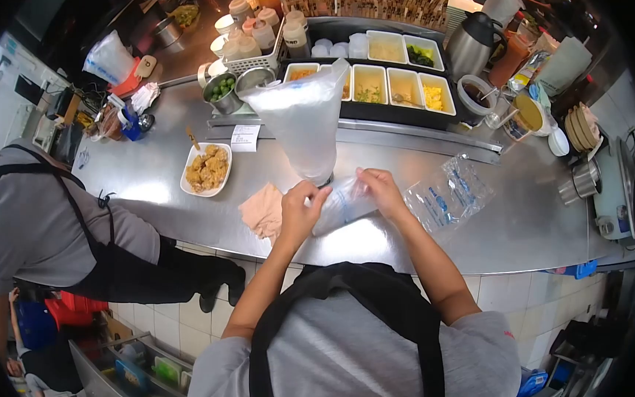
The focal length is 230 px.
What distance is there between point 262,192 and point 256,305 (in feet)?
0.93

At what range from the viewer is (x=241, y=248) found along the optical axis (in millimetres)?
539

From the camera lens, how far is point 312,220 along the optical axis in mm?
381

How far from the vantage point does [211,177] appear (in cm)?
55.6

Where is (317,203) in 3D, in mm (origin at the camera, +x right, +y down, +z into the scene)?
(0, 9, 382)

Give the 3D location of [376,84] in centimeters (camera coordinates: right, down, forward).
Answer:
(17.3, -33.2, 58.4)

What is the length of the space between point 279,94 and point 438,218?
0.45 metres

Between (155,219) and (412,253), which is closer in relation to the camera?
(412,253)

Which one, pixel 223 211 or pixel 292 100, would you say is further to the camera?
pixel 223 211

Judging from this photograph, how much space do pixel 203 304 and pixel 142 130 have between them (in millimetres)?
1162

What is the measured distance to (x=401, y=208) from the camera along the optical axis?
0.39m

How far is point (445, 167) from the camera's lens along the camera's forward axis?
0.52 m

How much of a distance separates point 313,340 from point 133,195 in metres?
0.77

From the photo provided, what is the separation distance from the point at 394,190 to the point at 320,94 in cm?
22.1

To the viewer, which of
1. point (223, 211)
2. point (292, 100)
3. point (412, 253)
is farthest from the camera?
point (223, 211)

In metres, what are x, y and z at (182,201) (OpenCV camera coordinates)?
(-0.403, 0.008, 0.589)

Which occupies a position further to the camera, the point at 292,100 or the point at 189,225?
the point at 189,225

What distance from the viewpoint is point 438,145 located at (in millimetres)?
535

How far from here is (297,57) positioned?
1.803ft

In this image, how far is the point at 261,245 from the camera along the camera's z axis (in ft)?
1.75

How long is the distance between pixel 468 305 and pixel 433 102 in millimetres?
514

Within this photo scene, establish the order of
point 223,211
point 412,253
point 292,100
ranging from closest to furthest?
point 292,100, point 412,253, point 223,211

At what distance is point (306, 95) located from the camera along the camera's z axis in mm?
259
